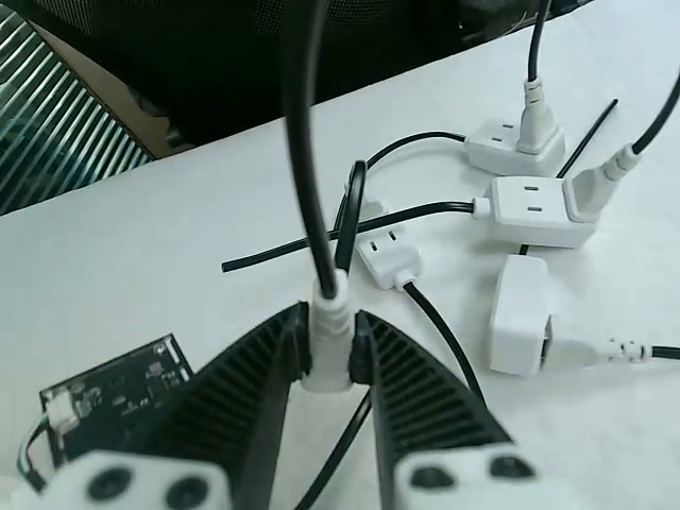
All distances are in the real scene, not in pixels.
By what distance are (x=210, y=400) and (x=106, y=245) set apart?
0.380 metres

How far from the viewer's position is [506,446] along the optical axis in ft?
0.265

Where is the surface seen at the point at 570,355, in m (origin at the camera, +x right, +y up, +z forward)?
(0.095, -0.043, 0.194)

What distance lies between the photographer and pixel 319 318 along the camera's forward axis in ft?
0.397

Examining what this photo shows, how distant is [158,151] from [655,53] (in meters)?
0.943

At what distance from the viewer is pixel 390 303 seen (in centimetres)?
26.7

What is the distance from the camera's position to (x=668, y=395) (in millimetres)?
188

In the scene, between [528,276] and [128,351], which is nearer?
[528,276]

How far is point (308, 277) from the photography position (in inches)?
11.97

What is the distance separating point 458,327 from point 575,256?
0.067 metres

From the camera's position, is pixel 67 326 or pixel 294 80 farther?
pixel 67 326

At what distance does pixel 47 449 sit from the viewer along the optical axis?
0.987 feet

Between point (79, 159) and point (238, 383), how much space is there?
0.928 m

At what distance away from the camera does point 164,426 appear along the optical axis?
87mm

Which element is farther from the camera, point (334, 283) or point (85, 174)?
point (85, 174)

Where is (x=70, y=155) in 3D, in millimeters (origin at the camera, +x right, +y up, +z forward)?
(-476, 166, 878)

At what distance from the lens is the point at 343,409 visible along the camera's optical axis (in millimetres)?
240

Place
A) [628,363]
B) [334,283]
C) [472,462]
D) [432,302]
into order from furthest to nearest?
1. [432,302]
2. [628,363]
3. [334,283]
4. [472,462]

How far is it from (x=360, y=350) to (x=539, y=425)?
122 mm

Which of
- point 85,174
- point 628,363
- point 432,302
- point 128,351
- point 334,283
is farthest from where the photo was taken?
point 85,174

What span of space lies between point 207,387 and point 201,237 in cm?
29.3

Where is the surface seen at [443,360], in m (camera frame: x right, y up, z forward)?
(0.053, -0.055, 0.234)

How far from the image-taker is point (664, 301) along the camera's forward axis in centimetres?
20.9
